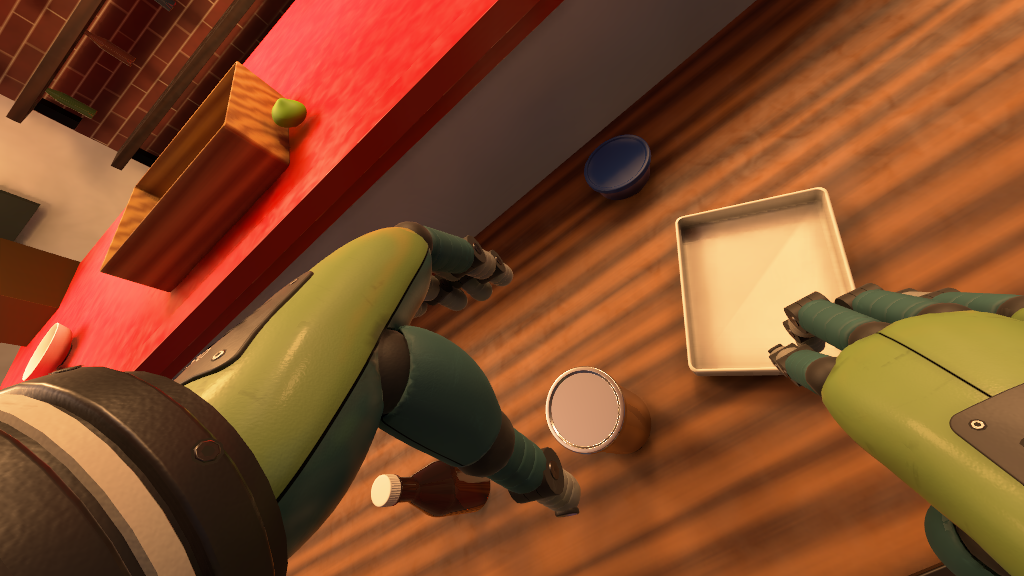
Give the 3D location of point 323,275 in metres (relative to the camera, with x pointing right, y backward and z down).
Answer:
(-0.051, -0.102, -0.003)

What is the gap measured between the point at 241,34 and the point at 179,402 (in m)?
3.070

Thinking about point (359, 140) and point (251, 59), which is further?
point (251, 59)

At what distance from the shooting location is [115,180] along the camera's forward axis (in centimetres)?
268.4

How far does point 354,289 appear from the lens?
0.097 meters

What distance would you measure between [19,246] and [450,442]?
2656 mm

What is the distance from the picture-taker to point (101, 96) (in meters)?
2.204

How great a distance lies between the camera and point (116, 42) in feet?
6.795

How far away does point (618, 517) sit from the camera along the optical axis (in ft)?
1.517

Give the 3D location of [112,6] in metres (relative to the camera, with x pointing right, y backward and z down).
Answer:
(-2.086, -1.973, -1.470)

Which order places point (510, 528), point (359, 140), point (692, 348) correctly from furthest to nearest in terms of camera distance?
point (359, 140), point (510, 528), point (692, 348)

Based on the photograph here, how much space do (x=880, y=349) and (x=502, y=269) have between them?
0.516 ft

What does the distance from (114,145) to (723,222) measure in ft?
11.367

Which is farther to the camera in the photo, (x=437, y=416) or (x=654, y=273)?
(x=654, y=273)

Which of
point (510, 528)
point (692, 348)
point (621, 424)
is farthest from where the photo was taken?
point (510, 528)

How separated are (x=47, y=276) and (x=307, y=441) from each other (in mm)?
2577

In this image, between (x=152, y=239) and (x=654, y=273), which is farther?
(x=152, y=239)

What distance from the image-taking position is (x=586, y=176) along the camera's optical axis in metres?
0.635

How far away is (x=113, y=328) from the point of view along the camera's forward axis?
1.015m

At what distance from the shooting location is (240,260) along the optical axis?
655mm

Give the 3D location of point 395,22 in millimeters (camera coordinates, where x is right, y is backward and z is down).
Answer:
(-232, -752, -528)

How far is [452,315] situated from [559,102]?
0.481 meters

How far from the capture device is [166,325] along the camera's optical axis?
732 mm
